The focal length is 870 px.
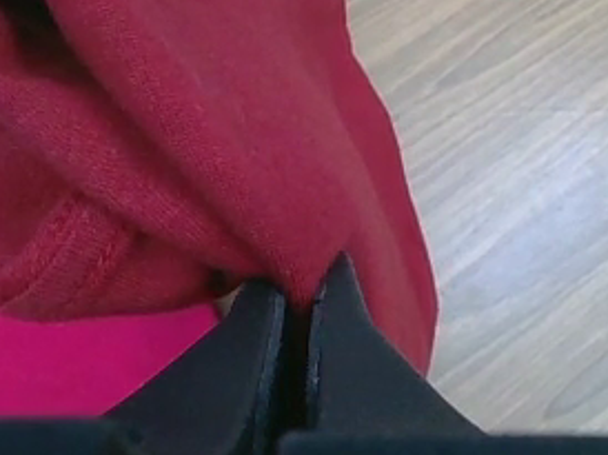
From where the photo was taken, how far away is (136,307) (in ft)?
0.43

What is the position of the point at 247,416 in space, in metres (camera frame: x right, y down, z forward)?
(-0.005, 0.017, 0.082)

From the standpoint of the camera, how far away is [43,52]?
124mm

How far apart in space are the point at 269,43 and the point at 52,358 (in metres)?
0.27

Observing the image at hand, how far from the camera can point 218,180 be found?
0.12 metres

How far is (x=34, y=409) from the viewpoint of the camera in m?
0.38

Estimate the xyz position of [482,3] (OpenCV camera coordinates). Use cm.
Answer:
(9.9, -12.4, 47.0)

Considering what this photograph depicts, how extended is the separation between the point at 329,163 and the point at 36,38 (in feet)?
0.16

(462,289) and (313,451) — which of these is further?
(462,289)

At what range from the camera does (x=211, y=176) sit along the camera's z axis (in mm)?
121

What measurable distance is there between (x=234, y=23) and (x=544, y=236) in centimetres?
32.8

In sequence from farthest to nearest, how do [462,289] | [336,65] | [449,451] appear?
[462,289]
[336,65]
[449,451]

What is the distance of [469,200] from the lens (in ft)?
1.46

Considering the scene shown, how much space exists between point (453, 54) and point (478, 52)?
0.01 m

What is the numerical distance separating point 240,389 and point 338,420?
0.54 inches

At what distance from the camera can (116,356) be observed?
0.39 meters

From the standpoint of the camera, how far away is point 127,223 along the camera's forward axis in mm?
126

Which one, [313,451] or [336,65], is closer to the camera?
[313,451]

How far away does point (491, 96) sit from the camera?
458 millimetres

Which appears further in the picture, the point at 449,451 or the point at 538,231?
the point at 538,231

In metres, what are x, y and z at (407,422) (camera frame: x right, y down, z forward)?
(0.009, 0.017, 0.079)

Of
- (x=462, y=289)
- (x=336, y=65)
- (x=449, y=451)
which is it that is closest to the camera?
(x=449, y=451)
